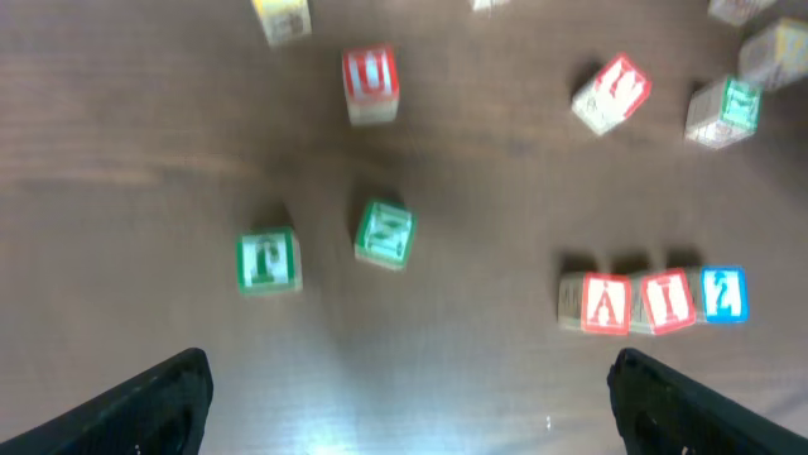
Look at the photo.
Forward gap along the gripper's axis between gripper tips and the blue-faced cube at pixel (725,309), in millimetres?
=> About 131mm
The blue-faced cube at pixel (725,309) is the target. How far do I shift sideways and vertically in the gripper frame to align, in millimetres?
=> 195mm right, 81mm down
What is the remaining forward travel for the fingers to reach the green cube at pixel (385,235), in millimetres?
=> About 133mm
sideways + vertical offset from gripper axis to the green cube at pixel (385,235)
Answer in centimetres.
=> 1.1cm left, 3.2cm down
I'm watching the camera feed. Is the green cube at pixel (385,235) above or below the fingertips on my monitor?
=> Above
